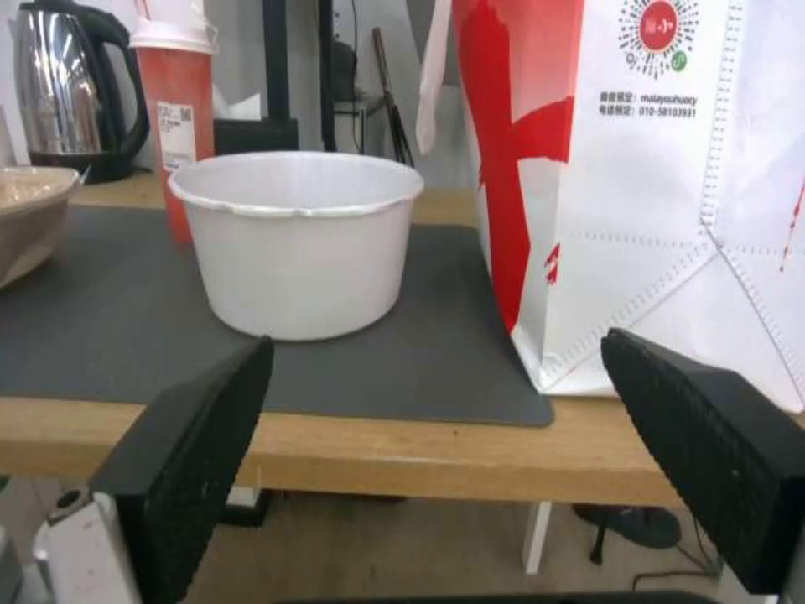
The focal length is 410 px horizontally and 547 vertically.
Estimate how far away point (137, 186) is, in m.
0.748
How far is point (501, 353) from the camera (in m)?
0.346
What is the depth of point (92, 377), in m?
0.290
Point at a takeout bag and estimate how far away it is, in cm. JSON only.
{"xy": [655, 185], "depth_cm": 26.4}
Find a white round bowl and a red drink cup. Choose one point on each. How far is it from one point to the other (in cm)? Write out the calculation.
White round bowl: pixel (298, 239), depth ≈ 30.1 cm
Red drink cup: pixel (174, 101), depth ≈ 46.4 cm
Difference in the image plane ≈ 23.3 cm
Depth difference = 46.4 - 30.1 = 16.3 cm
Distance = √(difference in the image plane² + depth difference²) = √(23.3² + 16.3²) = 28.4 cm
